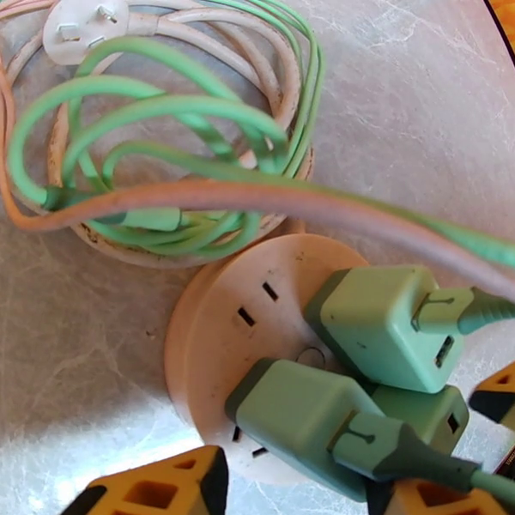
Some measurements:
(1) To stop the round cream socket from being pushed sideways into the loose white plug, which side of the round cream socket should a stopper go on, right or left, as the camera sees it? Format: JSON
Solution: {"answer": "left"}
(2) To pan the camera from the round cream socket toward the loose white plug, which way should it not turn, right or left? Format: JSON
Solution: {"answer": "right"}
